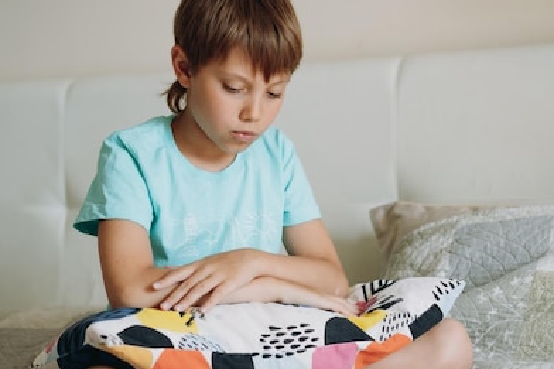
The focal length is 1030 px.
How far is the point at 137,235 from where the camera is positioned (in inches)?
54.7

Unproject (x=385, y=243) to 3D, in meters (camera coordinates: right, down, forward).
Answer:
(0.20, 0.11, 1.87)

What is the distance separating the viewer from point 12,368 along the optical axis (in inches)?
70.3

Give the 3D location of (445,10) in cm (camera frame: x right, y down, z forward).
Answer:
(35, -36, 217)

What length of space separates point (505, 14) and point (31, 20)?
1.16 metres

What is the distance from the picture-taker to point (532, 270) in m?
1.54

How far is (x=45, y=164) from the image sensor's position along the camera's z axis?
2.35m

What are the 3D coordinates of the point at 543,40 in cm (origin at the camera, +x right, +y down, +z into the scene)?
(54, -29, 209)

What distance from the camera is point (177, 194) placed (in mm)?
1486

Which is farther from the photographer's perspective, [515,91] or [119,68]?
[119,68]

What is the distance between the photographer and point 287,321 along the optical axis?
1.24m

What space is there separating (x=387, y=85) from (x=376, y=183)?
197 millimetres

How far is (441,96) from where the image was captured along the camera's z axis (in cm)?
203

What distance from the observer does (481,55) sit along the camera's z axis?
2.03 metres

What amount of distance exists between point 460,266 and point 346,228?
19.9 inches

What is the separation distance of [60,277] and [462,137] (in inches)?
37.5

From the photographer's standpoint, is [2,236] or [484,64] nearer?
[484,64]

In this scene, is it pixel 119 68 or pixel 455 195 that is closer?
pixel 455 195

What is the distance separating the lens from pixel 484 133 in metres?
1.99

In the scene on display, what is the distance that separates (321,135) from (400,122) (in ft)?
0.55

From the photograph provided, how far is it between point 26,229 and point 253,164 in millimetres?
962
